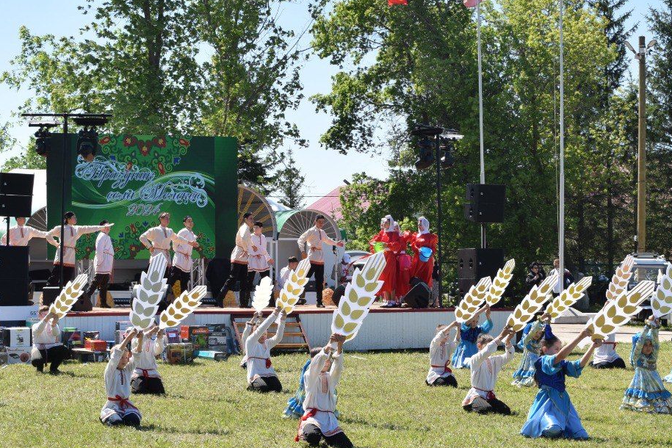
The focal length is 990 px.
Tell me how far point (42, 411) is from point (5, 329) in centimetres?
555

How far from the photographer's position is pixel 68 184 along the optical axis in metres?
21.2

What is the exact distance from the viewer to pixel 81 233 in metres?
18.7

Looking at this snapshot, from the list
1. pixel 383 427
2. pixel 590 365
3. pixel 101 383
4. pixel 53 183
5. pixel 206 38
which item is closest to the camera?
pixel 383 427

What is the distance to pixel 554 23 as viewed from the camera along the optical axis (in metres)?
36.7

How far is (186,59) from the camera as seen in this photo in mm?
31440

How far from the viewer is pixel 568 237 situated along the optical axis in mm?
40673

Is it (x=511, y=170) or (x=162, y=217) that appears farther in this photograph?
(x=511, y=170)

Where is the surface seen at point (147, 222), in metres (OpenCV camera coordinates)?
(-4.14, -0.02, 21.74)

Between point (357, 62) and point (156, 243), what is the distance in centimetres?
2074

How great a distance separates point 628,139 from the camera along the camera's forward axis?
44.5m

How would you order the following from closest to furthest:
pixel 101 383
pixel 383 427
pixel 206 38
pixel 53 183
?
1. pixel 383 427
2. pixel 101 383
3. pixel 53 183
4. pixel 206 38

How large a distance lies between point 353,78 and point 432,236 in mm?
17960

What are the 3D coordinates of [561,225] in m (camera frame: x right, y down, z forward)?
(5.93, 0.03, 26.06)

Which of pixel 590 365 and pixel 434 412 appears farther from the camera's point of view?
pixel 590 365

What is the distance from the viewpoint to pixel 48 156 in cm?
2054

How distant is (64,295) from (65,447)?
3.90 metres

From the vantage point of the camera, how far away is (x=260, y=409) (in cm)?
1158

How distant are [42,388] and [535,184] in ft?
76.4

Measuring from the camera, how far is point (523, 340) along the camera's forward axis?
50.1ft

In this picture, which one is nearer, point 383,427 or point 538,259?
point 383,427

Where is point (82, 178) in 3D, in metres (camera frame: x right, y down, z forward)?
(-5.45, -0.99, 21.32)

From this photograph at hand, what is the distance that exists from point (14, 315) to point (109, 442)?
7982 mm
